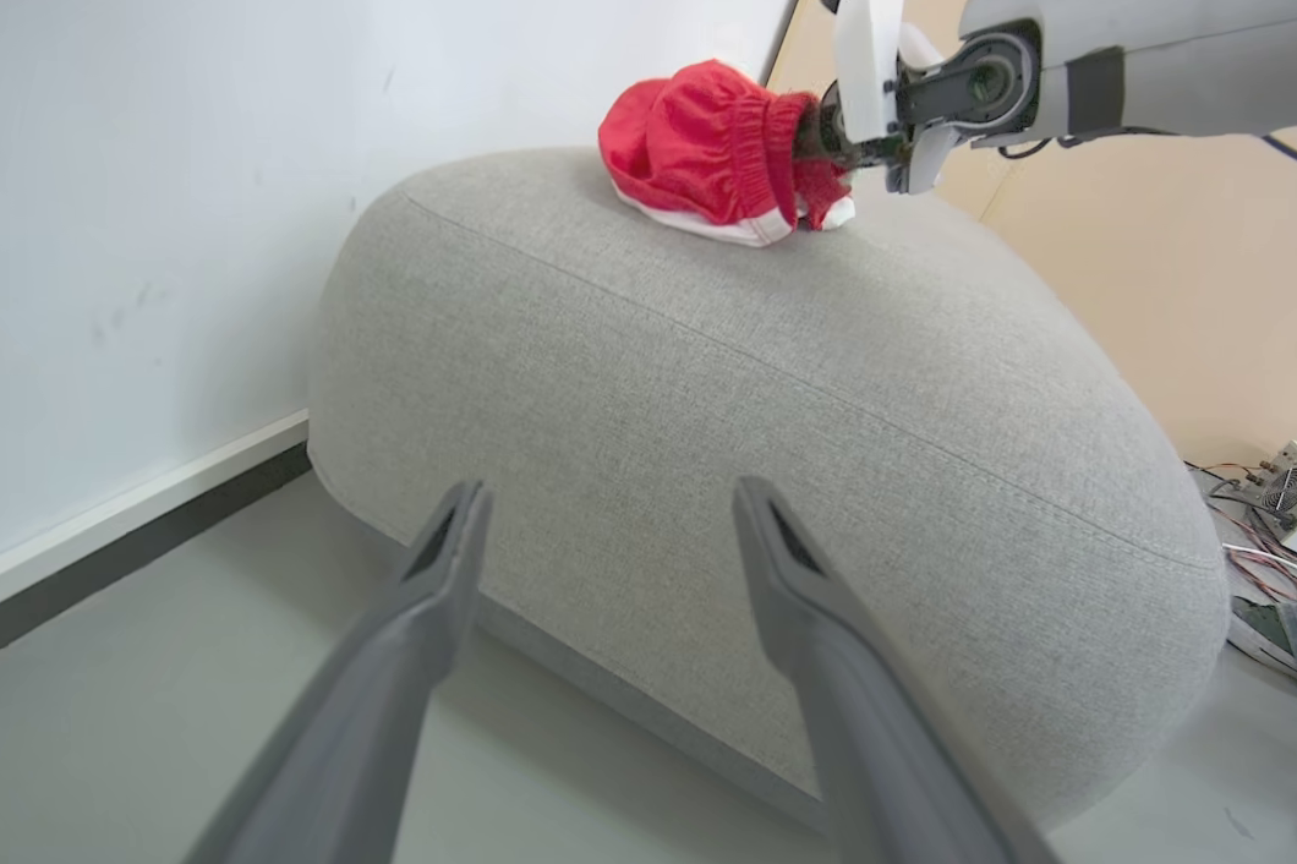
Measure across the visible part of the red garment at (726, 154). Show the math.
True size ≈ 15.1 cm
Edges: (609, 113), (843, 195)
Apparent size = √((843 − 609)² + (195 − 113)²) = 248 px
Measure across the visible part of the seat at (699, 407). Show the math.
True size ≈ 50.8 cm
Edges: (371, 206), (1189, 707)
Apparent size = √((1189 − 371)² + (707 − 206)²) = 959 px
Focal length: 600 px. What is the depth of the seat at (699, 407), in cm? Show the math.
Distance from the camera = focal length × true size ÷ apparent size = 600 × 50.8 ÷ 959 = 31.8 cm
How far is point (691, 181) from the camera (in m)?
0.33
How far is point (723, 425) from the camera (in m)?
0.30
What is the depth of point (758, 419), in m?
0.29
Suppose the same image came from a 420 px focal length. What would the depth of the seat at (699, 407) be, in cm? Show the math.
Distance from the camera = focal length × true size ÷ apparent size = 420 × 50.8 ÷ 959 = 22.2 cm
